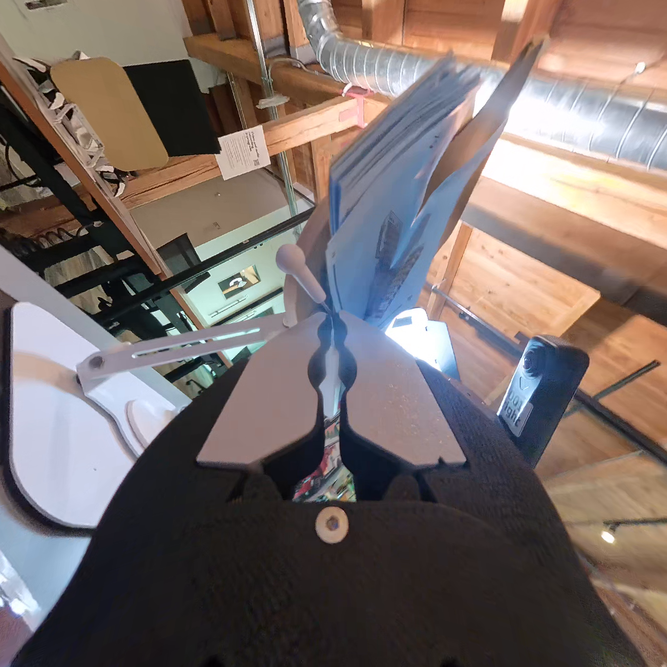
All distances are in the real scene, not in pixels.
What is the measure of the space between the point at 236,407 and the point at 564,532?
76 mm

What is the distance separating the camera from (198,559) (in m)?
0.045

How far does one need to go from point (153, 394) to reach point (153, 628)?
0.315 metres

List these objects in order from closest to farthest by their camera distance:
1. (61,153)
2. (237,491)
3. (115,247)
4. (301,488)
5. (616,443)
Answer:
(237,491)
(301,488)
(61,153)
(115,247)
(616,443)

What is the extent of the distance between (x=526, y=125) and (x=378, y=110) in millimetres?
1416

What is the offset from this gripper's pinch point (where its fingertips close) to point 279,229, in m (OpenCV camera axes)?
(-0.288, -0.549, 1.351)

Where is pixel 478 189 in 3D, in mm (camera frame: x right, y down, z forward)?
(995, -990, 1919)

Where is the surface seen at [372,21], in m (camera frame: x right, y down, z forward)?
(0.310, -2.501, 2.239)

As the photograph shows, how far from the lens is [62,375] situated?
181 mm

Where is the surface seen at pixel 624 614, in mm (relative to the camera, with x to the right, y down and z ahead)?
(3800, 3669, 3651)

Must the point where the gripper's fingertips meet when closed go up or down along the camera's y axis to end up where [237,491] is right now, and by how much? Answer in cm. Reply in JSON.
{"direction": "down", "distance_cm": 4.2}

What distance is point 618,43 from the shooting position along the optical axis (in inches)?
62.29

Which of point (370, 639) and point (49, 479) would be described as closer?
point (370, 639)

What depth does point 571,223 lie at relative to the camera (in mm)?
1613

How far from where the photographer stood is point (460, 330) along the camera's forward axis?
3.882 meters

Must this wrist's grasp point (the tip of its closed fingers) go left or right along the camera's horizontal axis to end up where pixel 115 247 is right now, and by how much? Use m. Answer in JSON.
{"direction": "left", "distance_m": 0.966}

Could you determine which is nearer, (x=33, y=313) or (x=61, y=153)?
(x=33, y=313)

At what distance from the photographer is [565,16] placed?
167.8 cm

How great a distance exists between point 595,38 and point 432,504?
2811 mm

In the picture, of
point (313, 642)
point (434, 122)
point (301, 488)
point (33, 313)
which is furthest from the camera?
point (301, 488)

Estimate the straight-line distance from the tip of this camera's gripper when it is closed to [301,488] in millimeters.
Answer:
465

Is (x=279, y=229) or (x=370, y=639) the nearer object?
(x=370, y=639)

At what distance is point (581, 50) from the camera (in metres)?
1.706

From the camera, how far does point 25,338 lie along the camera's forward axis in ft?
0.556

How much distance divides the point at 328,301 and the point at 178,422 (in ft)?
0.259

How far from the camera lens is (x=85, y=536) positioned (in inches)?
5.20

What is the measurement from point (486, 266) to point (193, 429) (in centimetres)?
345.3
